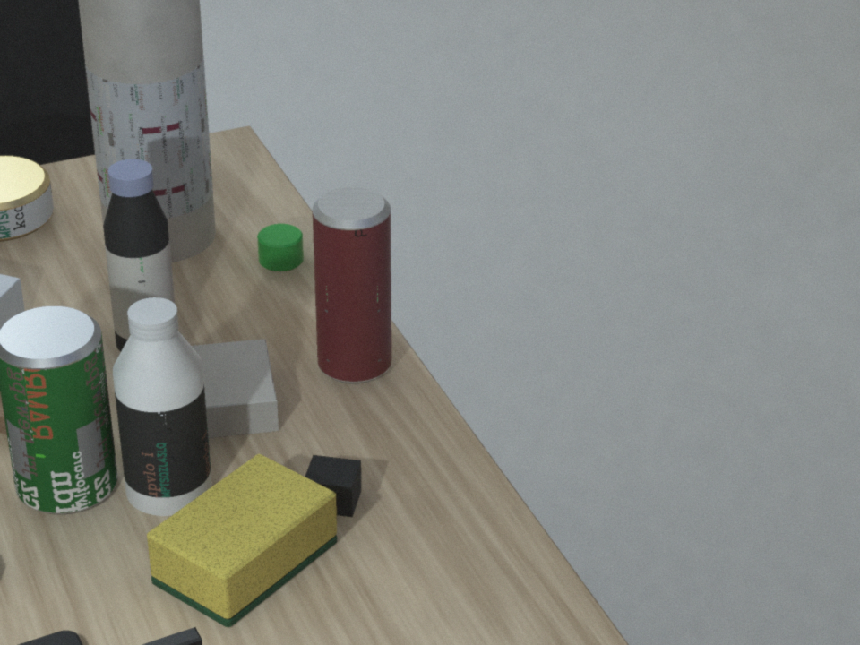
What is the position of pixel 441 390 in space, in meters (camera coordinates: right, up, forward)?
(0.008, -0.048, 1.299)

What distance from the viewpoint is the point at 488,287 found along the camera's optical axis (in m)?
2.589

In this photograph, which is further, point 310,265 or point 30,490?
point 310,265

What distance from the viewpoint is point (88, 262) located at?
1.436m

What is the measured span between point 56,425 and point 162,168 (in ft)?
1.013

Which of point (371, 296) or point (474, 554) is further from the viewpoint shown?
point (371, 296)

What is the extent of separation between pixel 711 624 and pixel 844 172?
1.066 metres

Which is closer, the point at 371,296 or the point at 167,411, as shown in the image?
the point at 167,411

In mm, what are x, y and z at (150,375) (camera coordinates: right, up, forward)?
(-170, -33, 1129)

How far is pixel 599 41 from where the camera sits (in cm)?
325.1

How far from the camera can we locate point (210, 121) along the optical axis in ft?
9.827

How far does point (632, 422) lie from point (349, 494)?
1.196 m

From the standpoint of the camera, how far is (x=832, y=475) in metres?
2.244

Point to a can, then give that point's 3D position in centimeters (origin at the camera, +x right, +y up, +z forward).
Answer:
(57, 409), at (-22.8, -5.4, 113.4)

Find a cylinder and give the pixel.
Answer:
[280, 247]

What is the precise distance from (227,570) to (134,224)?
0.298 meters

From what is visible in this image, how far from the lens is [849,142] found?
2.946 m

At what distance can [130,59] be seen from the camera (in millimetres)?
1338

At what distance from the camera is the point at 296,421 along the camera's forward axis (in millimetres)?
1268
